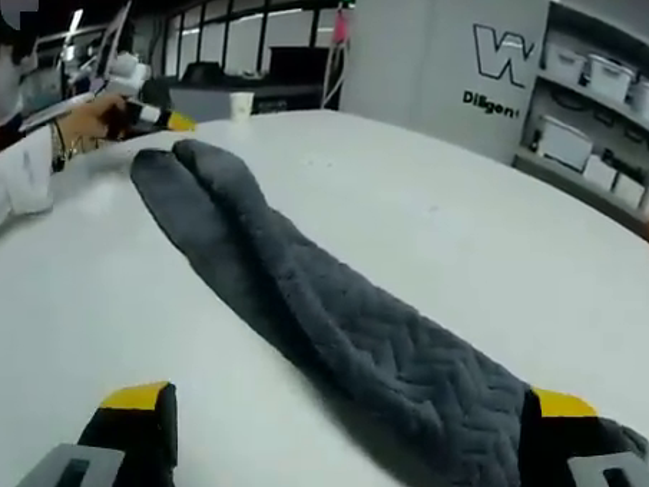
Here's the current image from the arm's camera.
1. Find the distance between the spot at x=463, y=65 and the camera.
Somewhere near 2.067 metres.
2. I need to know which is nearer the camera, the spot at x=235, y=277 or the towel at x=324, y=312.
the towel at x=324, y=312
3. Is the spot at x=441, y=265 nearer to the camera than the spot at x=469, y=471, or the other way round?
Pretty sure it's the spot at x=469, y=471.
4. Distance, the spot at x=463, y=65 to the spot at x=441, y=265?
approx 2.568 metres
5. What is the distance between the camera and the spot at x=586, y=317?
That's 0.248 metres.
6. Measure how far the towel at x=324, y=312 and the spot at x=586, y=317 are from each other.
Roughly 0.312 metres.
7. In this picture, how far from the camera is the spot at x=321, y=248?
The spot at x=321, y=248 sits about 0.301 metres away.
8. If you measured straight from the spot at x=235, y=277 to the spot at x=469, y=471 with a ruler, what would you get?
It comes to 0.221 metres.
